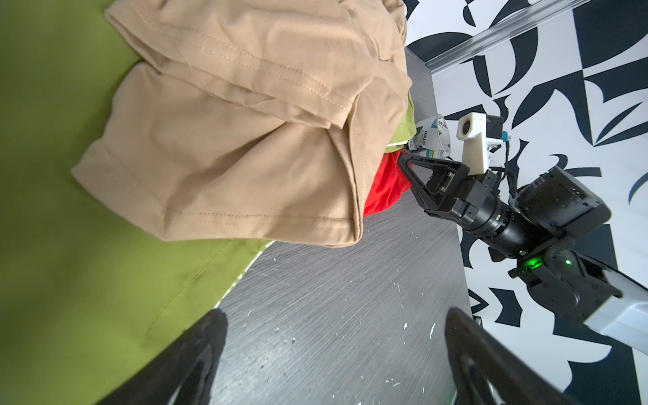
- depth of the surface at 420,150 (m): 0.471
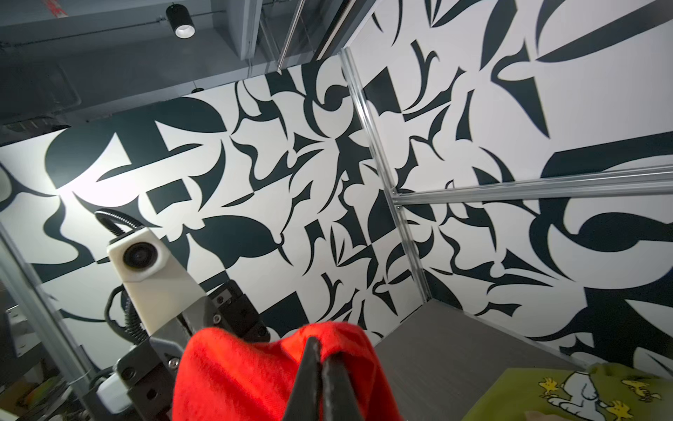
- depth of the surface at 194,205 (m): 0.683
